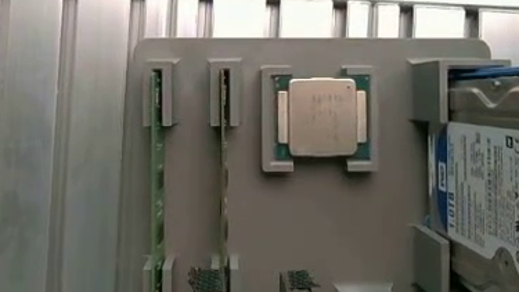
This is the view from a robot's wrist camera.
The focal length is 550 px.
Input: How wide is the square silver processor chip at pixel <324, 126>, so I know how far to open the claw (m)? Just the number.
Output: 0.037
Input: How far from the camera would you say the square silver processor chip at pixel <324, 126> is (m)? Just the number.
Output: 0.300
